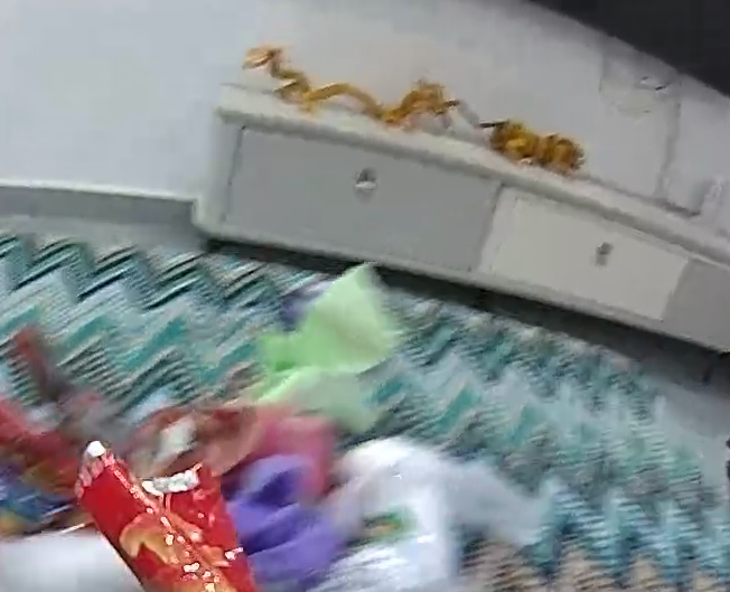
What's the distance from my viewpoint to point (x=726, y=319) (m)? Digits only. Answer: 1.85
depth of point (x=693, y=200)
(in m) Digits only. Answer: 2.00
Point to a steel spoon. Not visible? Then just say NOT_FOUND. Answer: NOT_FOUND
At which pixel can you see the low TV cabinet, and how far away, in m? Not visible? Then just say NOT_FOUND. Answer: (x=484, y=228), 1.60m
